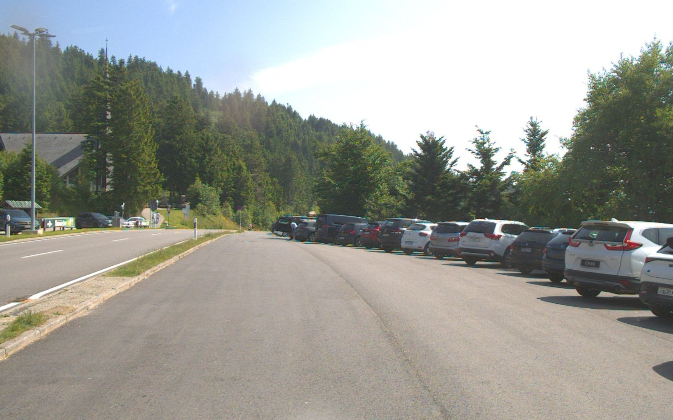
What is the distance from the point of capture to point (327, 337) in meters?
7.57

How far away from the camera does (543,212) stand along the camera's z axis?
3100 cm

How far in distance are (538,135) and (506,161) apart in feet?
9.08

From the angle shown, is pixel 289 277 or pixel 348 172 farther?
pixel 348 172

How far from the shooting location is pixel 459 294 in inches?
487

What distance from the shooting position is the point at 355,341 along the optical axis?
7.43 metres

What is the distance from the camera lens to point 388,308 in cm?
1020

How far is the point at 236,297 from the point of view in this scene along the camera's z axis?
11209 mm

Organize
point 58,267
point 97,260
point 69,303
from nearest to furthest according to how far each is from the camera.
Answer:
point 69,303 → point 58,267 → point 97,260

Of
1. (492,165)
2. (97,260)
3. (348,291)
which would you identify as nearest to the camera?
(348,291)

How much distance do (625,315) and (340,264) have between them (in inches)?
411

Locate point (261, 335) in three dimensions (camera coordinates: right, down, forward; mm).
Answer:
(-936, 1510, 7675)

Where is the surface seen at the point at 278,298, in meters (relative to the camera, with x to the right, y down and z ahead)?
(-1.05, 1.53, 11.10)

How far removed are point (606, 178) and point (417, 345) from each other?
23.7m

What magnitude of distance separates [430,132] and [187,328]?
45.2m

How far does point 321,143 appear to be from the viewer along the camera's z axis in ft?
199

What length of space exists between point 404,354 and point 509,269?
1432 cm

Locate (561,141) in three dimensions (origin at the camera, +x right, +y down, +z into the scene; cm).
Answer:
(1088, -318, 2952)

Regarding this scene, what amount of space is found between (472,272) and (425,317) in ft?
30.3

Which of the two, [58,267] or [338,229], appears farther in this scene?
[338,229]

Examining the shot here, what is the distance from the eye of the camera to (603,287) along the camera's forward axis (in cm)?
1271

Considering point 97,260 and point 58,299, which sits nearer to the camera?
point 58,299

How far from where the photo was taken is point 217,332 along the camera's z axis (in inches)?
309
